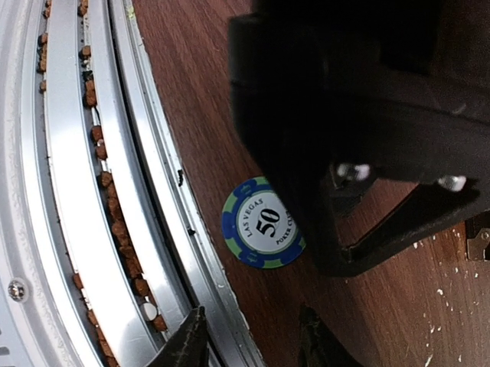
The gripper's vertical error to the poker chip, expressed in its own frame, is 2.3 cm up.
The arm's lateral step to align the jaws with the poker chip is 0.4 cm right.
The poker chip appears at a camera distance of 10.9 cm.
